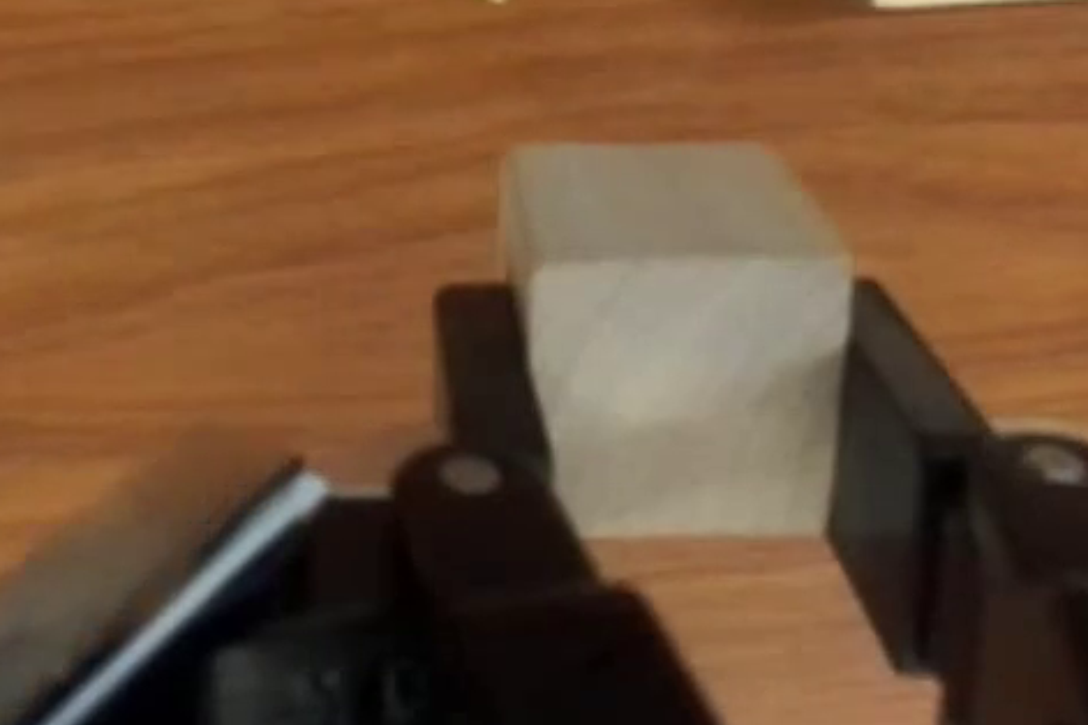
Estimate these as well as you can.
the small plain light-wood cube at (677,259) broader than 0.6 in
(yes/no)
Yes
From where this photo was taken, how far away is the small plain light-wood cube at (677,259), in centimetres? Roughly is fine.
Depth: 15 cm.
